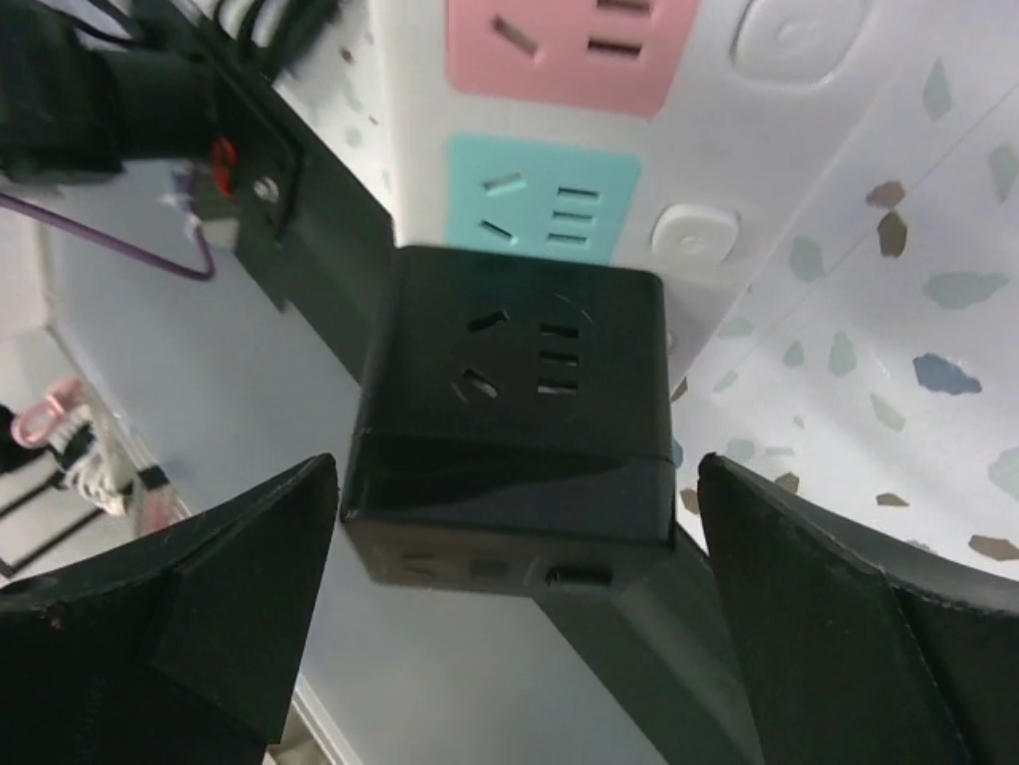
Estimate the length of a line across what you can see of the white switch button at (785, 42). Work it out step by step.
Physical size ~ 1.6 cm
Edges: (736, 42), (852, 42)
Size in the image = 852 - 736 = 116 px
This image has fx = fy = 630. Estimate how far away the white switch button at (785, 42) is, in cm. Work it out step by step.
Distance = focal length * physical size / size in the image = 630 * 1.6 / 116 = 8.7 cm
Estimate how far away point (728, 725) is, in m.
0.297
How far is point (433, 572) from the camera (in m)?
0.125
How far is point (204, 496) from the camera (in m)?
0.658
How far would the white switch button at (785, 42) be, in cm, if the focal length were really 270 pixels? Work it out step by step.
Distance = focal length * physical size / size in the image = 270 * 1.6 / 116 = 3.7 cm
